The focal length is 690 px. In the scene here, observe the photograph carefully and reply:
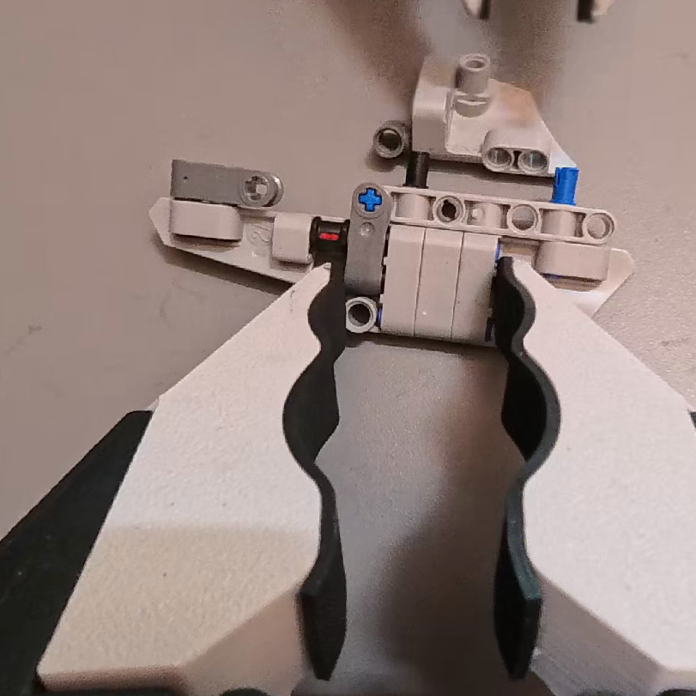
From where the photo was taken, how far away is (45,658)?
0.223 feet

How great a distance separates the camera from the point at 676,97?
0.520ft

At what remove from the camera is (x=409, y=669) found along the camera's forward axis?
0.137 metres

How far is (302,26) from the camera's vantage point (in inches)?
7.08

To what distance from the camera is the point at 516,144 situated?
15.2 cm

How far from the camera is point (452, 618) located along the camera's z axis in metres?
0.138
